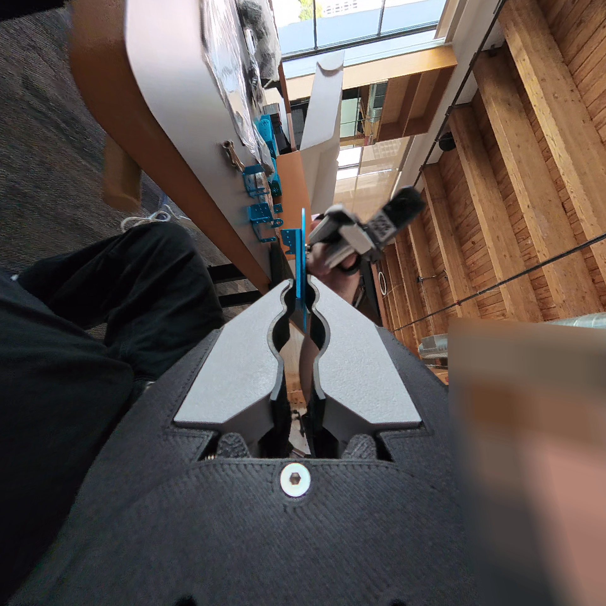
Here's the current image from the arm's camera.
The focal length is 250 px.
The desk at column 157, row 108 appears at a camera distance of 5.9 in.
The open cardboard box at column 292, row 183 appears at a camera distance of 25.1 in.
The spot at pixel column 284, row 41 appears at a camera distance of 125.4 in.
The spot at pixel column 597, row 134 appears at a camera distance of 89.4 in.
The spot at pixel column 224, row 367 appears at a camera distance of 3.1 in.
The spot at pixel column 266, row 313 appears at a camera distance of 4.1 in.
